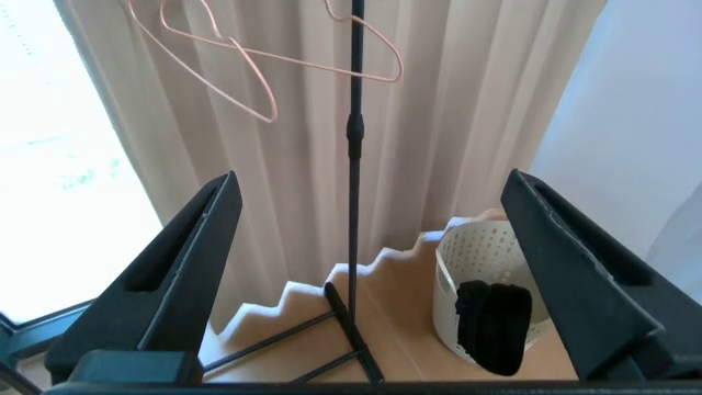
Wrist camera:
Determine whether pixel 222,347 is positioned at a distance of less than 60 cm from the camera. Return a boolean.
false
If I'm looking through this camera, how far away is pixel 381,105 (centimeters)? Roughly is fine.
99 cm
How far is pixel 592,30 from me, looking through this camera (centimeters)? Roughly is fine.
120 cm
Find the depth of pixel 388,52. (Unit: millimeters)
910 mm
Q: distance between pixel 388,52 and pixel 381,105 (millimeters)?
143 mm
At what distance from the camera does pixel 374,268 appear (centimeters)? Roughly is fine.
149 cm
